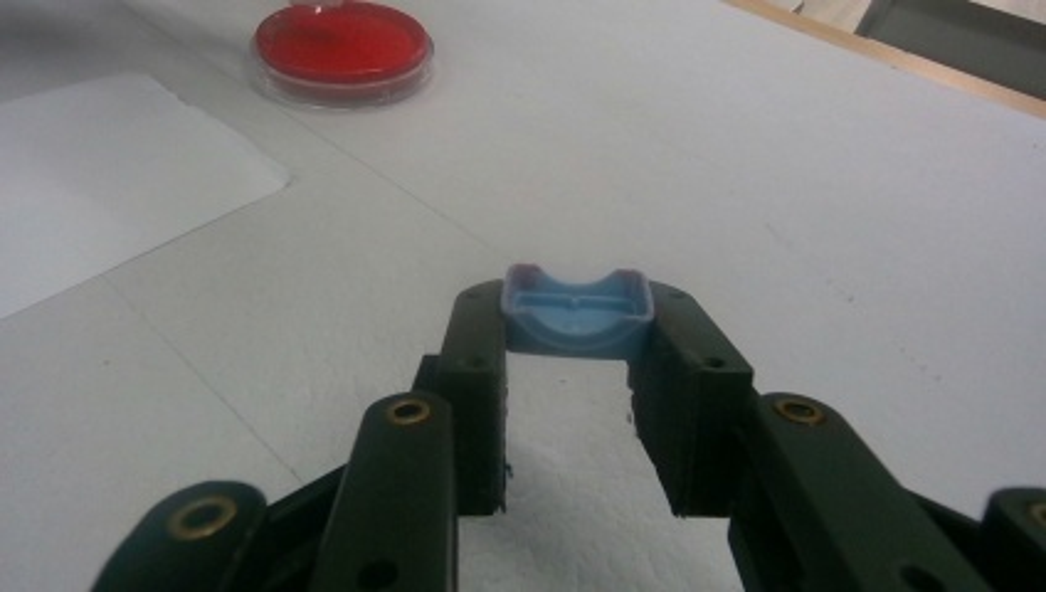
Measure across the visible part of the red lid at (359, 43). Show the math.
Actual size ≈ 7.3 cm
Edges: (257, 43), (428, 43)
Size in the image = 428 - 257 = 171 px
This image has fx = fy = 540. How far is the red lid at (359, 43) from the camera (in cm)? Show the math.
Distance = focal length × actual size / size in the image = 540 × 7.3 / 171 = 23.1 cm
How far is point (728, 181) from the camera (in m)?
0.227
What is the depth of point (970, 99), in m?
0.313
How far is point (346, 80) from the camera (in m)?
0.222
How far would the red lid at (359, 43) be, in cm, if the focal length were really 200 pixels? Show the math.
Distance = focal length × actual size / size in the image = 200 × 7.3 / 171 = 8.5 cm
